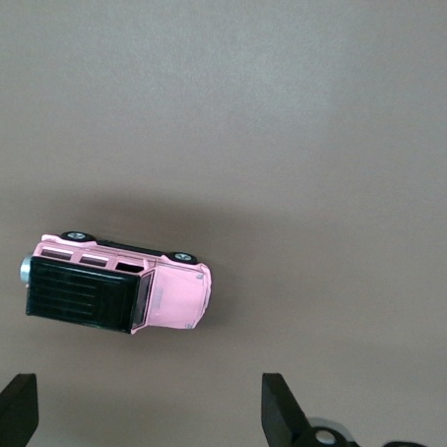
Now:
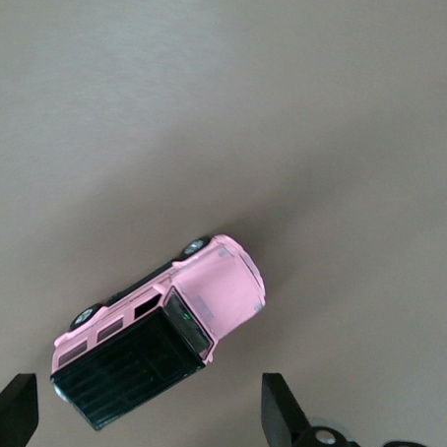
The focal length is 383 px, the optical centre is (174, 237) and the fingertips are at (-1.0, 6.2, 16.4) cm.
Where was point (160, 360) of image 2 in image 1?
[108, 307]
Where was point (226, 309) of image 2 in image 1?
[169, 311]
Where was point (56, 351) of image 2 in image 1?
[42, 243]
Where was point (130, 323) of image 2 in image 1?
[110, 269]
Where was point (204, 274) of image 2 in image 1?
[176, 279]
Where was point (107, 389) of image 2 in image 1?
[60, 296]
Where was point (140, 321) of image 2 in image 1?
[118, 274]
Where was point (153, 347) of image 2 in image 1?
[111, 296]
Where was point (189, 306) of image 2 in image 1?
[151, 290]
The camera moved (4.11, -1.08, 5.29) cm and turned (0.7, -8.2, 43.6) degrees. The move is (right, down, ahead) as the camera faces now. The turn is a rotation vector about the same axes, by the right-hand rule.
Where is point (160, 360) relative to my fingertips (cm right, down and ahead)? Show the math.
Match in image 1: (108, 307)
Lens distortion: small
With the camera's turn undone = (108, 307) rotated by (-0.7, 8.2, -43.6) degrees = (226, 318)
Disparity in x = 226 − 160 = 66 px
Pixels from centre = 226 − 174 = 52 px
Depth = (focal length × move right − pixels from centre × move ahead) ÷ disparity = (383 × 4.11 − 52 × 5.29) ÷ 66 = (1574.13 − 275.08) ÷ 66 = 1299.05 ÷ 66 = 19.7 cm
Right of the camera = (x − centre x) × depth ÷ focal length = (160 − 174) × 19.7 ÷ 383 = -0.7 cm
Down from the camera = (y − centre y) × depth ÷ focal length = (360 − 237) × 19.7 ÷ 383 = 6.3 cm
Offset = (right, down, depth) − fingertips = (-0.7, 6.3, 19.7) − (-1.0, 6.2, 16.4) = (0.3, 0.1, 3.3) cm
Would closing now pinch that exact spot? no
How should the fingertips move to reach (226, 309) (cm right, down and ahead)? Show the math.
Match in image 1: (169, 311)
Lens distortion: small
With the camera's turn undone = (169, 311) rotated by (-0.7, 8.2, -43.6) degrees = (274, 279)
Disparity in x = 274 − 226 = 48 px
Pixels from centre = 274 − 174 = 100 px
Depth = (focal length × move right − pixels from centre × move ahead) ÷ disparity = (383 × 4.11 − 100 × 5.29) ÷ 48 = (1574.13 − 529) ÷ 48 = 1045.13 ÷ 48 = 21.8 cm
Right of the camera = (x − centre x) × depth ÷ focal length = (226 − 174) × 21.8 ÷ 383 = 3.0 cm
Down from the camera = (y − centre y) × depth ÷ focal length = (309 − 237) × 21.8 ÷ 383 = 4.1 cm
Offset = (right, down, depth) − fingertips = (3.0, 4.1, 21.8) − (-1.0, 6.2, 16.4) = (4.0, -2.1, 5.4) cm
Would closing now pinch that exact spot? no
